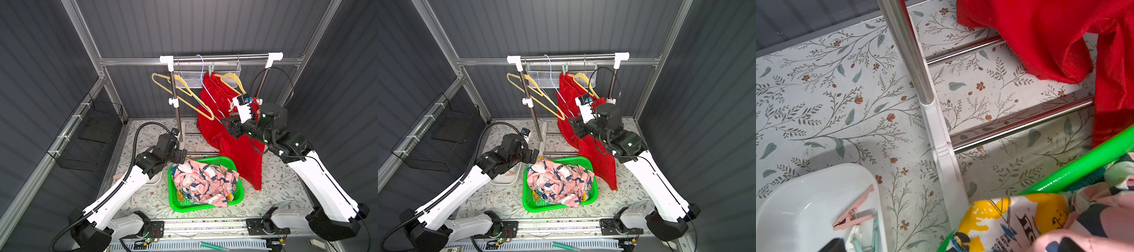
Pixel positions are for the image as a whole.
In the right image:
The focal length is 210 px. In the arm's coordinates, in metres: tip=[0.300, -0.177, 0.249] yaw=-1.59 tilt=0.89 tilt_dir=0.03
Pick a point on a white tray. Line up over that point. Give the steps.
White tray: at (793, 221)
Spot straight below the gripper: (957, 239)
Gap right in the picture: about -0.247 m
Gap up in the picture: about 0.019 m
Picture right, in the arm's axes = (cos(yaw), sin(yaw)) = (cos(-1.59), sin(-1.59)) = (-0.019, -1.000)
Picture up, in the arm's axes = (-sin(yaw), cos(yaw)) = (1.000, -0.019)
Move = gap right * picture right + gap up * picture up = -0.247 * (-0.019, -1.000) + 0.019 * (1.000, -0.019) = (0.024, 0.247) m
Target = tip + move = (0.300, -0.177) + (0.024, 0.247) = (0.324, 0.070) m
Distance to move = sqrt(0.024^2 + 0.247^2) = 0.248 m
Lined up already (within 0.02 m)? 0.248 >= 0.02, so no
